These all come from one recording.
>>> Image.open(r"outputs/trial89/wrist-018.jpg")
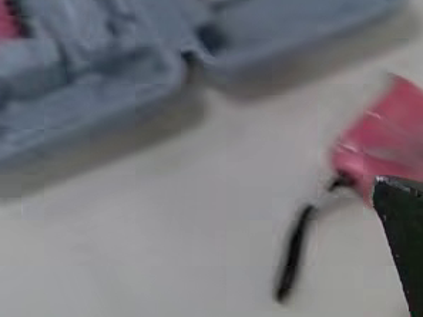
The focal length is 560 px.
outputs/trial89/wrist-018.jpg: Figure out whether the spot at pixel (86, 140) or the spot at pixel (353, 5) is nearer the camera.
The nearer one is the spot at pixel (86, 140).
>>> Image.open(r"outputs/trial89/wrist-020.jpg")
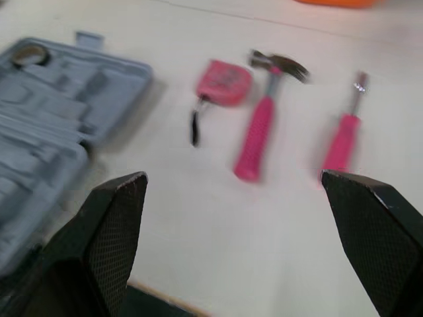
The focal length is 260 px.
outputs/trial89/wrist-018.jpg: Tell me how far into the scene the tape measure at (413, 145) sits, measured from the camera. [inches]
That's 10.6 inches.
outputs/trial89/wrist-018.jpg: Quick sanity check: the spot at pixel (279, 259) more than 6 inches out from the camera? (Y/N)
Y
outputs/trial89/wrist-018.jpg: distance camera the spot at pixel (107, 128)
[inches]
Looks like 10.3 inches.
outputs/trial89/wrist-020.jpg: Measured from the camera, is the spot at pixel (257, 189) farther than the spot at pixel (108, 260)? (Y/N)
Y
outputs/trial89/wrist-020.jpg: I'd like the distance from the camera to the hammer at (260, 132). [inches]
It's roughly 10.0 inches from the lens.
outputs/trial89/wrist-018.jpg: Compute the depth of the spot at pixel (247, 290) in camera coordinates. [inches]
About 9.4 inches from the camera.
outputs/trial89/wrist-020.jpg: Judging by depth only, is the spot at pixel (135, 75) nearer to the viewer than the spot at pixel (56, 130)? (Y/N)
N
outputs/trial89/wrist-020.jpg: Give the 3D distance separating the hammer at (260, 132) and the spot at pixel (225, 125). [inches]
1.6 inches or so.
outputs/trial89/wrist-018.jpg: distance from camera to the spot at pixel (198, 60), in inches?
11.2 inches.
